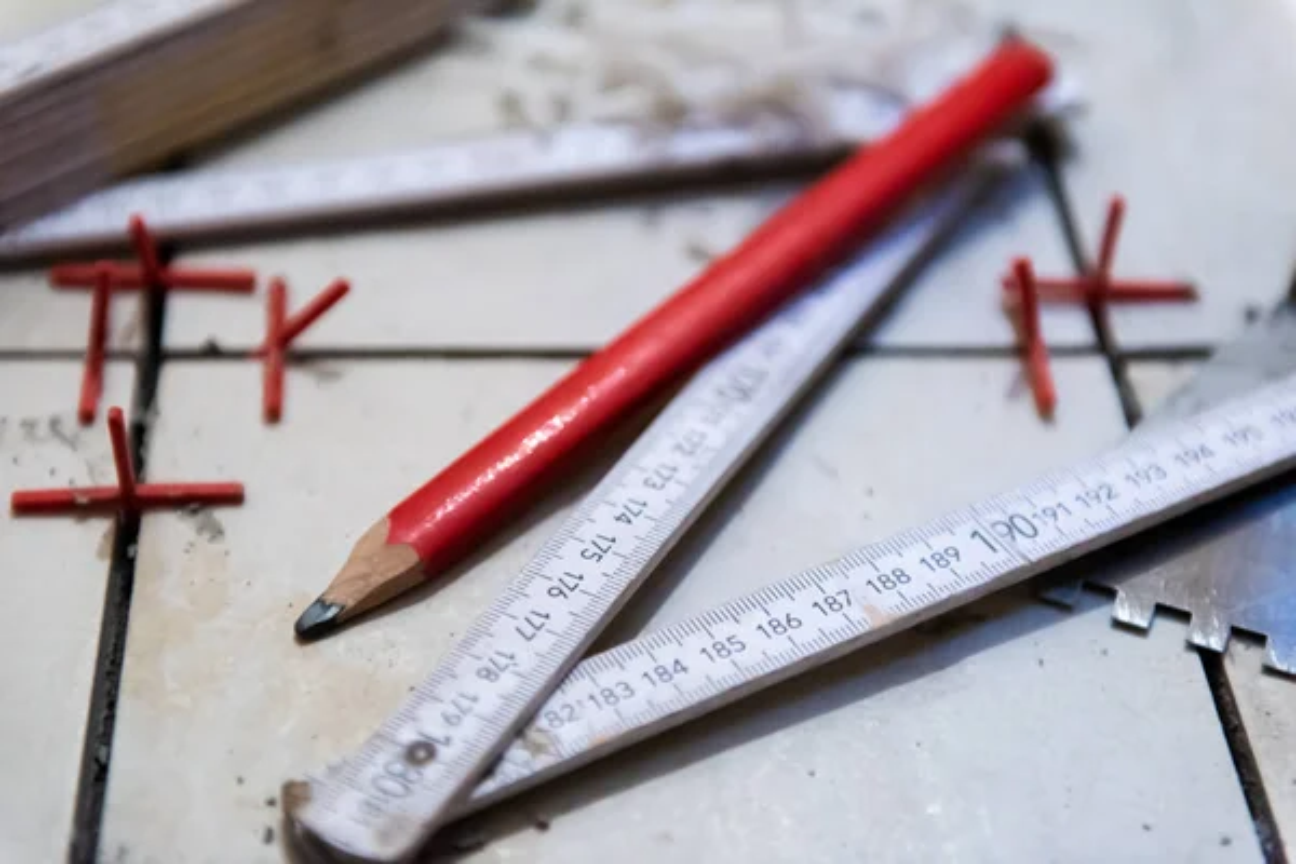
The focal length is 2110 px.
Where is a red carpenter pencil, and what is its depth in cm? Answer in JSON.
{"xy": [672, 338], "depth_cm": 35.2}
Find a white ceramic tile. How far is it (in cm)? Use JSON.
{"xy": [726, 783], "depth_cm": 31.5}
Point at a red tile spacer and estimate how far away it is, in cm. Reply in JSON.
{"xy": [124, 489], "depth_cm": 33.4}
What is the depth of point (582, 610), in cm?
31.8
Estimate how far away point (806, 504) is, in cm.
34.8
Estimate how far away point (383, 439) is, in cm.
35.1
